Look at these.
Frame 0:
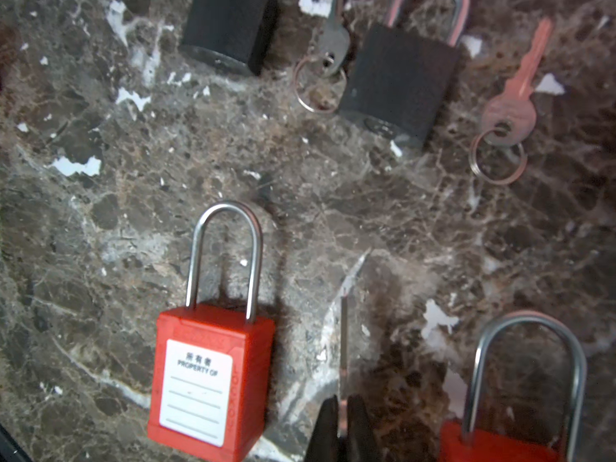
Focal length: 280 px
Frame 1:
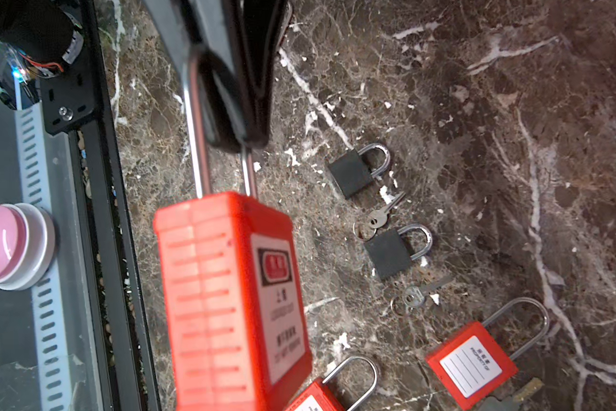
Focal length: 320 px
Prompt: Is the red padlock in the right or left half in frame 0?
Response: left

